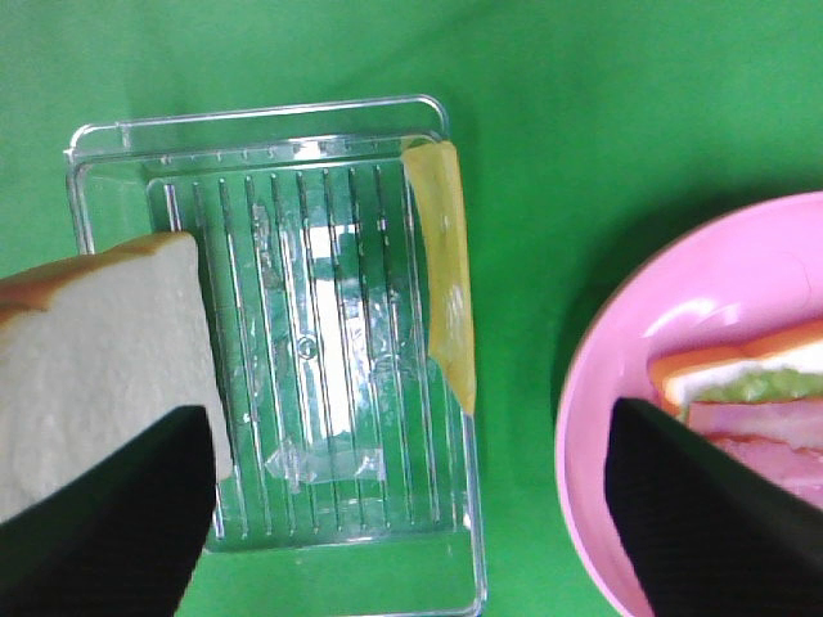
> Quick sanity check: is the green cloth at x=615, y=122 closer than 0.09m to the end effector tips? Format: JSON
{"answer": false}
